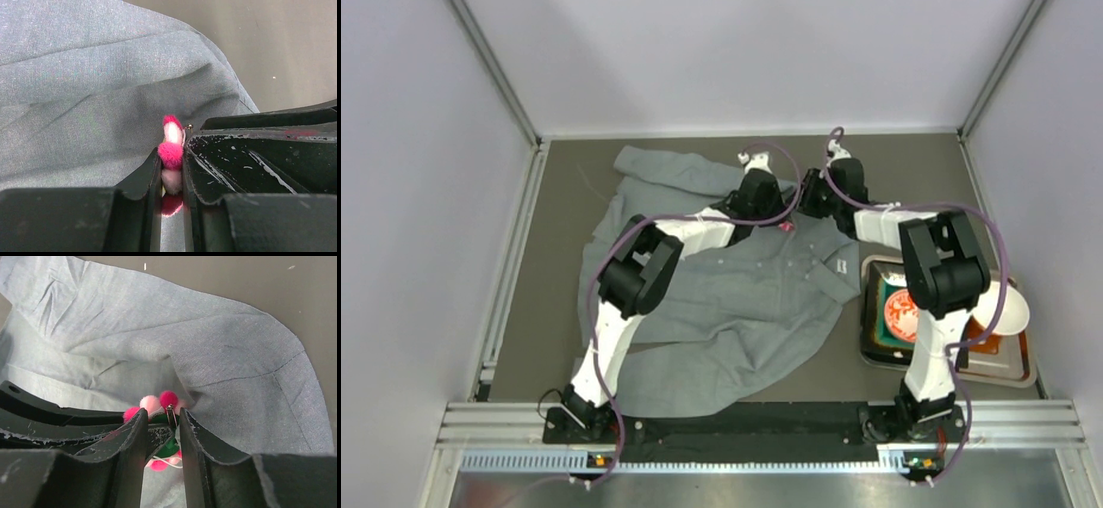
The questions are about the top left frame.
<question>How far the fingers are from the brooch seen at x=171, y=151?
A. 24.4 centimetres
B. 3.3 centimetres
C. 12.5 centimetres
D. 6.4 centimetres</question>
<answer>B</answer>
